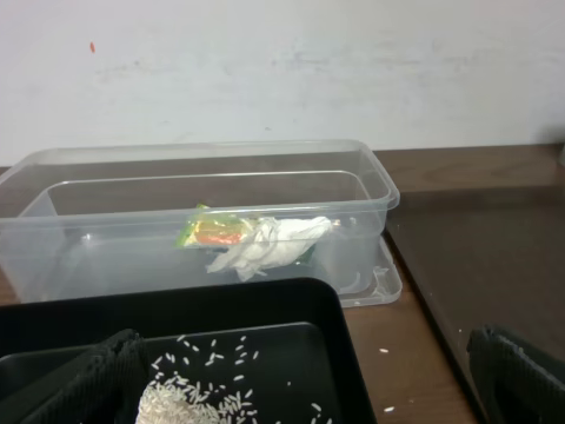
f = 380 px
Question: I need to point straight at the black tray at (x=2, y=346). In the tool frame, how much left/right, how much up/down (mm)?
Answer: 223 millimeters left, then 140 millimeters down.

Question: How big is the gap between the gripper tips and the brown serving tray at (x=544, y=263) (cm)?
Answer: 37.7 centimeters.

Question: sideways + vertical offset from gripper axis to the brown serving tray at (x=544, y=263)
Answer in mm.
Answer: 241 millimeters right, then 142 millimeters down.

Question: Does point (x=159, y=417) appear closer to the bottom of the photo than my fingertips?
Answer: Yes.

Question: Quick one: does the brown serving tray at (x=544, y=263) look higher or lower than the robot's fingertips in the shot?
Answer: Higher.

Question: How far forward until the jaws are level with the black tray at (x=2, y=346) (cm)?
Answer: 13.6 centimeters.

